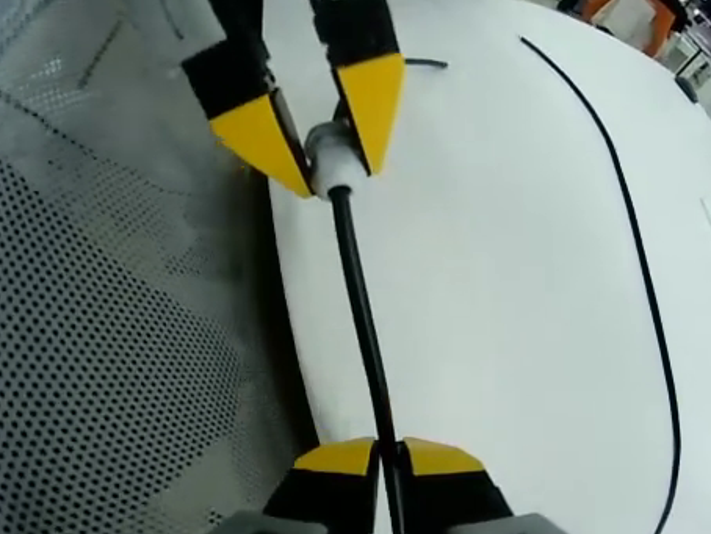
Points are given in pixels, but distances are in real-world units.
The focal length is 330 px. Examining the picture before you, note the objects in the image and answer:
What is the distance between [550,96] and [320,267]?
0.302 meters

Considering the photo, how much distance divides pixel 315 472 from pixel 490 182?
210 millimetres

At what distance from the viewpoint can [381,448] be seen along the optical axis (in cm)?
9.8

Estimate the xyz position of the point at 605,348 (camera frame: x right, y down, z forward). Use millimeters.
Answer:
(176, 55, 181)

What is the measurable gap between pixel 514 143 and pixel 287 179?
0.682 feet

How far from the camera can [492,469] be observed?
0.489 feet

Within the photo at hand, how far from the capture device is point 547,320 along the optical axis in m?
0.183

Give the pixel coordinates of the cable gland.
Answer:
(329,154)

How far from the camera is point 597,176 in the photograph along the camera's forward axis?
0.239 m

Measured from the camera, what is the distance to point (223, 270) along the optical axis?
0.605 ft

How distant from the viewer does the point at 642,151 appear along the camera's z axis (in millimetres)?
276

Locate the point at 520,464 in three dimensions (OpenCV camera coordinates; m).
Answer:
(0.094, 0.115, 0.150)

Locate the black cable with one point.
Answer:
[360, 309]

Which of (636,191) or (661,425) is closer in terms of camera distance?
(661,425)

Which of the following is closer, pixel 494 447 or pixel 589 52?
pixel 494 447

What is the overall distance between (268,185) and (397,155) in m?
0.087

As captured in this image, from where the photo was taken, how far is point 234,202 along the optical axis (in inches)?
7.87

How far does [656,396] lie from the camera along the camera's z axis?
170mm

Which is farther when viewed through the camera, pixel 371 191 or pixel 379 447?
pixel 371 191
